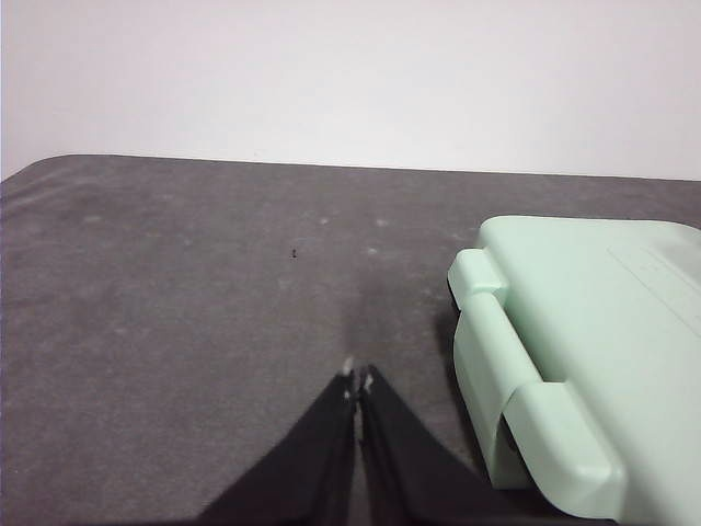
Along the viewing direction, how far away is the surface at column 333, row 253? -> 46.9 cm
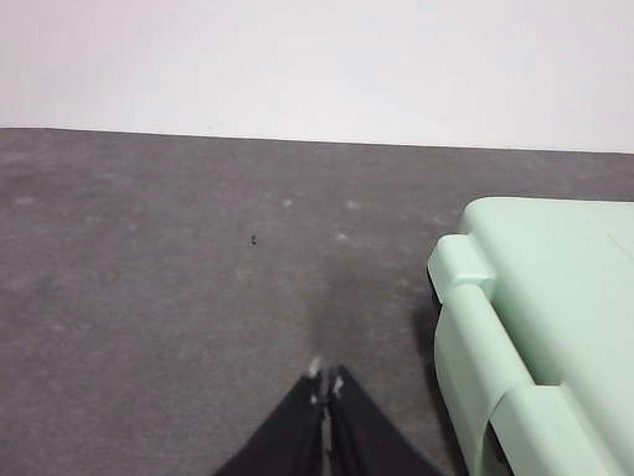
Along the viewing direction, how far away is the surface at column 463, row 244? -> 30.9 cm
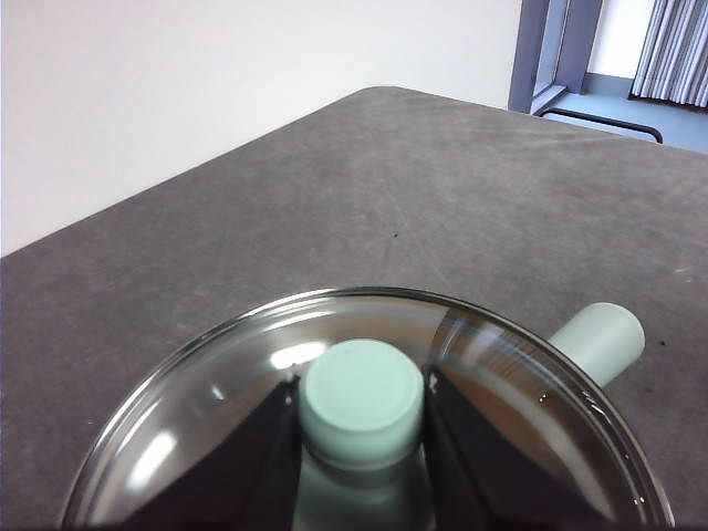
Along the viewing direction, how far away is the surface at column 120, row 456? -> 14.9 cm
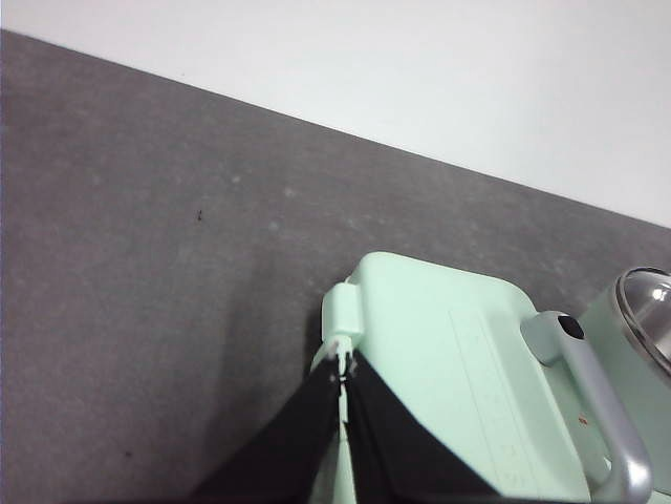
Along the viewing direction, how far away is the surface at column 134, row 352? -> 34.9 cm
